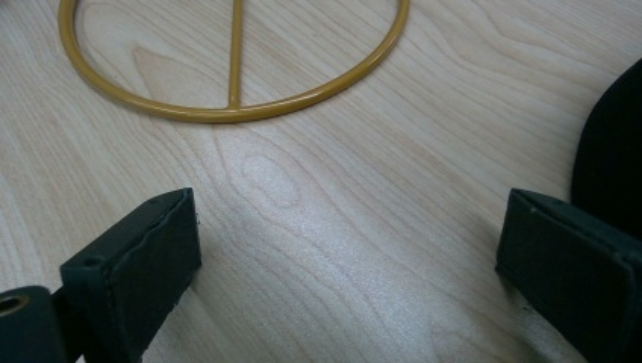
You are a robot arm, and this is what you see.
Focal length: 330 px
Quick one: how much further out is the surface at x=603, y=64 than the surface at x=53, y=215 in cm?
Approximately 3.0 cm
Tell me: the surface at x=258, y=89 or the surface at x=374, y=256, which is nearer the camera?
The surface at x=374, y=256
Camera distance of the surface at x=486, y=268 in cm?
Approximately 9.7 cm
